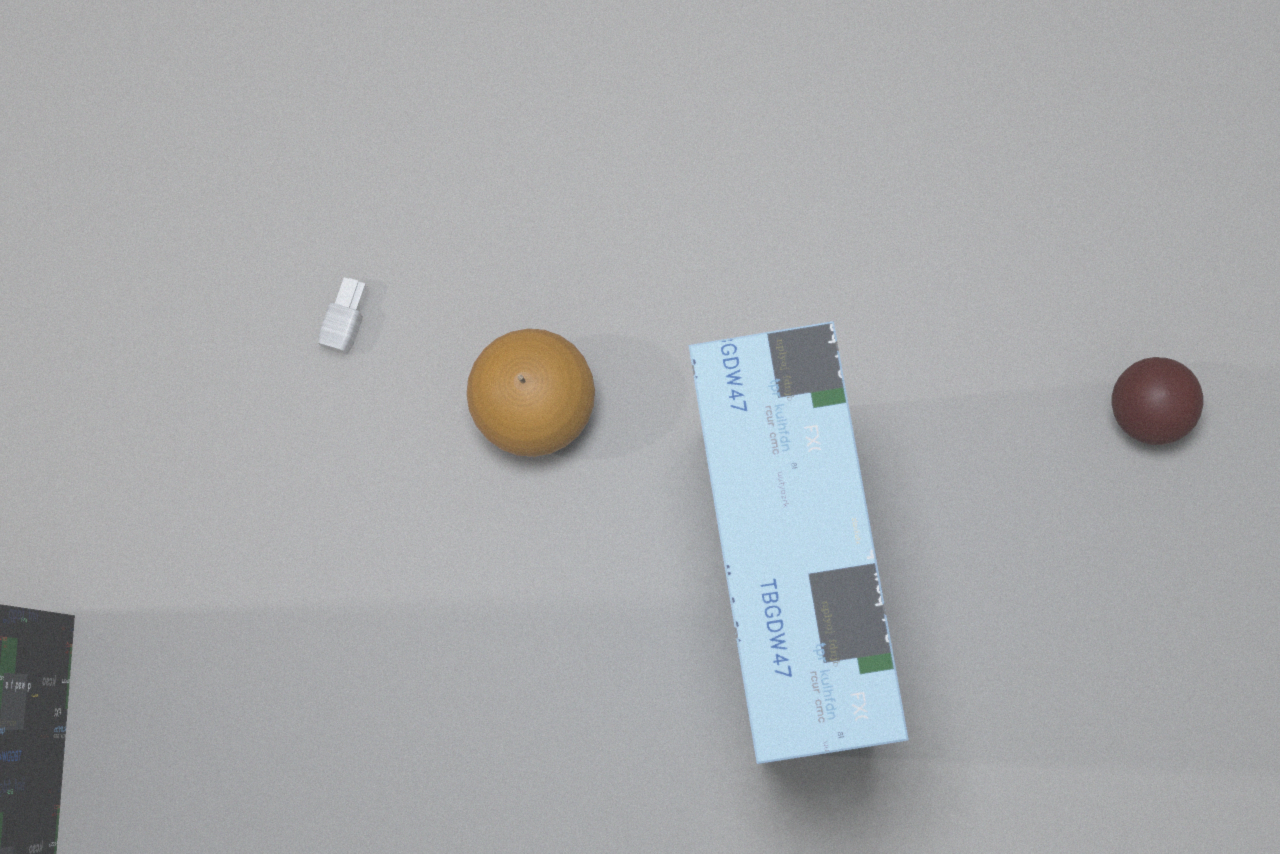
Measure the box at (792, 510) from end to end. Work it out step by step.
Real span ≈ 16.3 cm
Edge pixels: (764, 333), (832, 751)
Apparent span = √((832 - 764)² + (751 - 333)²) = 423 px
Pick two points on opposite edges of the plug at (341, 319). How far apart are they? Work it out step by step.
Real span ≈ 3.7 cm
Edge pixels: (332, 349), (355, 280)
Apparent span = √((355 - 332)² + (349 - 280)²) = 73 px
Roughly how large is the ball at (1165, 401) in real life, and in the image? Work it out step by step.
Real span ≈ 4.1 cm
Edge pixels: (1112, 401), (1202, 401)
Apparent span = 1202 - 1112 = 90 px
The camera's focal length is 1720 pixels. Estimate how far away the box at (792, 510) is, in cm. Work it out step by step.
Distance = focal length · real span / apparent span = 1720 · 16.3 / 423 = 66.3 cm
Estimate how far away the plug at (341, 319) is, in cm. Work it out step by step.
Distance = focal length · real span / apparent span = 1720 · 3.7 / 73 = 87.2 cm
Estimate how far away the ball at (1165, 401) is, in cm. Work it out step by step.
Distance = focal length · real span / apparent span = 1720 · 4.1 / 90 = 78.4 cm
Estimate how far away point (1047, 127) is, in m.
0.882
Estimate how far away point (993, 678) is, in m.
0.838
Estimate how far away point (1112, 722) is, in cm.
83.1
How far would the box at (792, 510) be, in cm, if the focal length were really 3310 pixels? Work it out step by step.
Distance = focal length · real span / apparent span = 3310 · 16.3 / 423 = 127.5 cm
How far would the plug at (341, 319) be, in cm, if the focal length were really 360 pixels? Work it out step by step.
Distance = focal length · real span / apparent span = 360 · 3.7 / 73 = 18.2 cm
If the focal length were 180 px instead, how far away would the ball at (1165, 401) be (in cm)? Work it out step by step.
Distance = focal length · real span / apparent span = 180 · 4.1 / 90 = 8.2 cm
